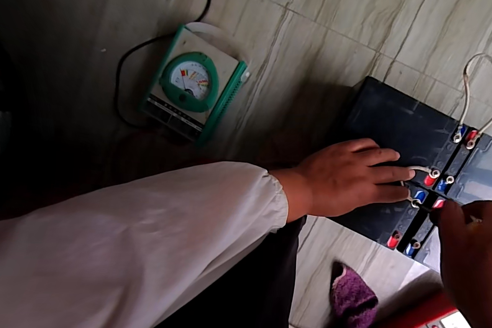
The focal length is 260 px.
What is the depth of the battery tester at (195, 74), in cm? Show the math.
Edges: (225, 32), (168, 127)
True size ≈ 17.8 cm
Size in pixels = √((225 - 168)² + (127 - 32)²) = 111 px
Depth = focal length · true size / size in pixels = 260 · 17.8 / 111 = 41.7 cm
